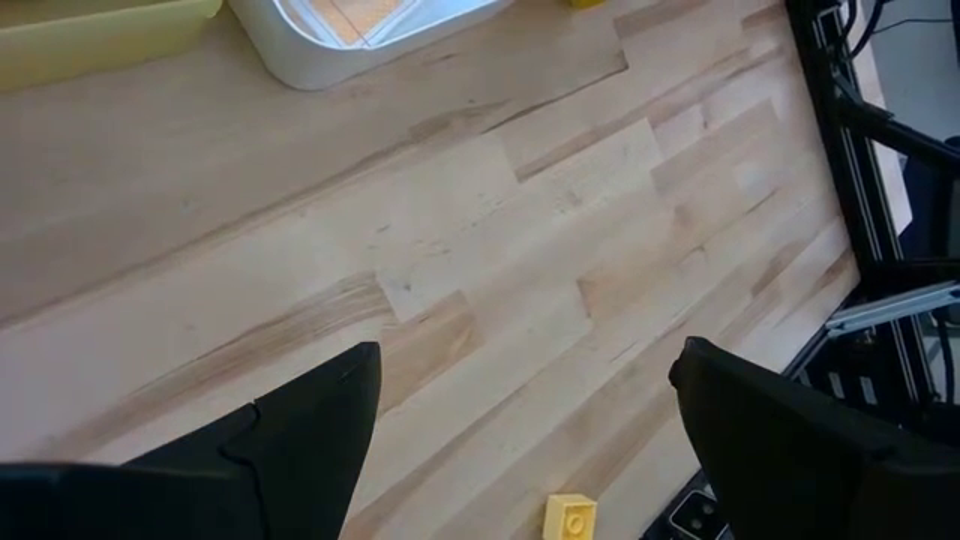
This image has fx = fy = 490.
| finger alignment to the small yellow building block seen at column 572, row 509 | Right 2 inches; down 9 inches. |
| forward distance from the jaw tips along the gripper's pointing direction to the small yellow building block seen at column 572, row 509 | 7 inches. |
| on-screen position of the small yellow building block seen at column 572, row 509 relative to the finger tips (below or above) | Below. |
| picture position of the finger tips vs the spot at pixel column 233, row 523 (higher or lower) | Higher. |
